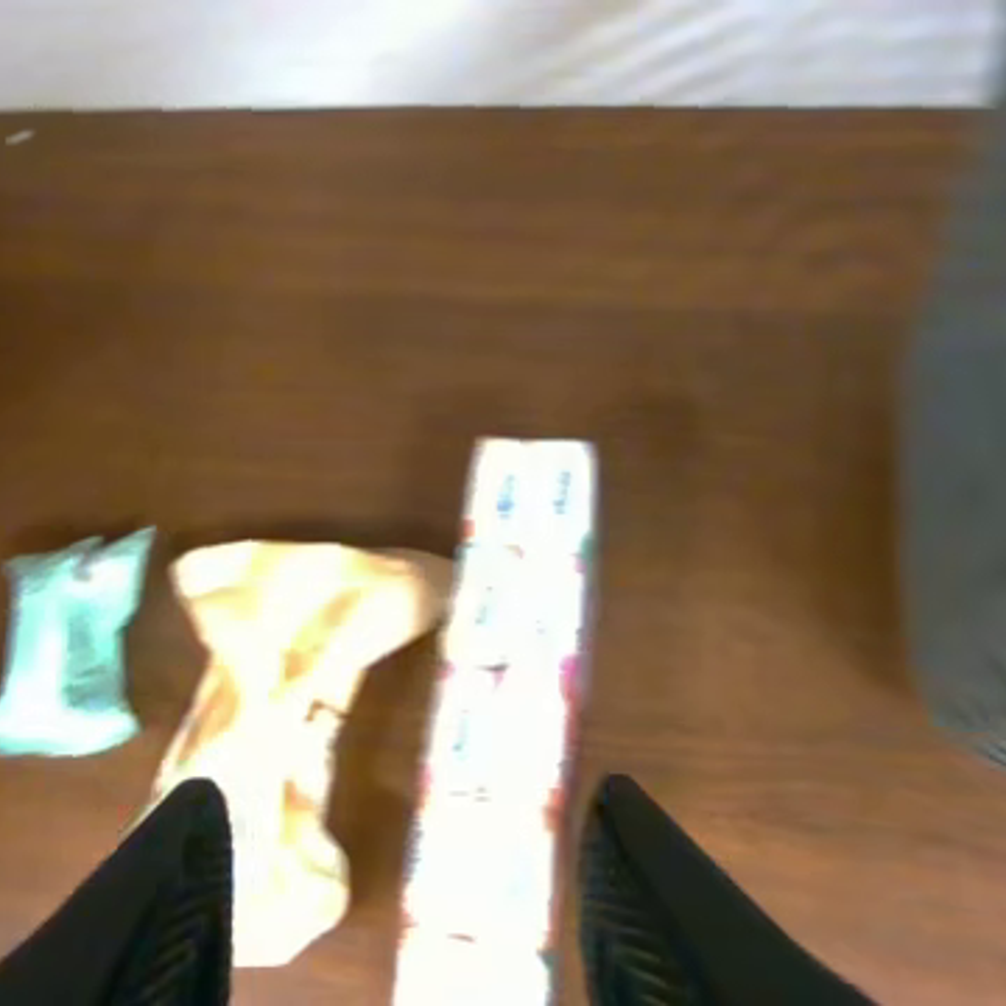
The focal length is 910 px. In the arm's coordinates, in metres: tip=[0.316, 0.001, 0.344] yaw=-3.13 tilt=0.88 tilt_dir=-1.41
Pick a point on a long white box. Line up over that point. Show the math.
Long white box: pixel (501, 702)
Where the gripper would land: (554, 878)
Offset right in the picture ≈ -0.019 m
Offset up in the picture ≈ 0.069 m
Picture right, in the arm's axes = (cos(yaw), sin(yaw)) = (cos(-3.13), sin(-3.13)) = (-1.000, -0.012)
Picture up, in the arm's axes = (-sin(yaw), cos(yaw)) = (0.012, -1.000)
Move = offset right × picture right + offset up × picture up = -0.019 × (-1.000, -0.012) + 0.069 × (0.012, -1.000) = (0.020, -0.069) m
Target = tip + move = (0.316, 0.001) + (0.020, -0.069) = (0.336, -0.068) m
Distance to move = √(0.020² + (-0.069)²) = 0.072 m
Already lined up (within 0.02 m)? 0.072 ≥ 0.02, so no
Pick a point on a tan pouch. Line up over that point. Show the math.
Tan pouch: pixel (278, 711)
Where the gripper would land: (554, 878)
Offset right in the picture ≈ -0.130 m
Offset up in the picture ≈ 0.075 m
Picture right, in the arm's axes = (cos(yaw), sin(yaw)) = (cos(-3.13), sin(-3.13)) = (-1.000, -0.012)
Picture up, in the arm's axes = (-sin(yaw), cos(yaw)) = (0.012, -1.000)
Move = offset right × picture right + offset up × picture up = -0.130 × (-1.000, -0.012) + 0.075 × (0.012, -1.000) = (0.131, -0.073) m
Target = tip + move = (0.316, 0.001) + (0.131, -0.073) = (0.447, -0.072) m
Distance to move = √(0.131² + (-0.073)²) = 0.150 m
Already lined up (within 0.02 m)? 0.150 ≥ 0.02, so no
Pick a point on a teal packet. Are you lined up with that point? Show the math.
Teal packet: pixel (71, 644)
Where the gripper would land: (554, 878)
Offset right in the picture ≈ -0.238 m
Offset up in the picture ≈ 0.108 m
Picture right, in the arm's axes = (cos(yaw), sin(yaw)) = (cos(-3.13), sin(-3.13)) = (-1.000, -0.012)
Picture up, in the arm's axes = (-sin(yaw), cos(yaw)) = (0.012, -1.000)
Move = offset right × picture right + offset up × picture up = -0.238 × (-1.000, -0.012) + 0.108 × (0.012, -1.000) = (0.239, -0.105) m
Target = tip + move = (0.316, 0.001) + (0.239, -0.105) = (0.555, -0.104) m
Distance to move = √(0.239² + (-0.105)²) = 0.261 m
Lined up (within 0.02 m)? 0.261 ≥ 0.02, so no
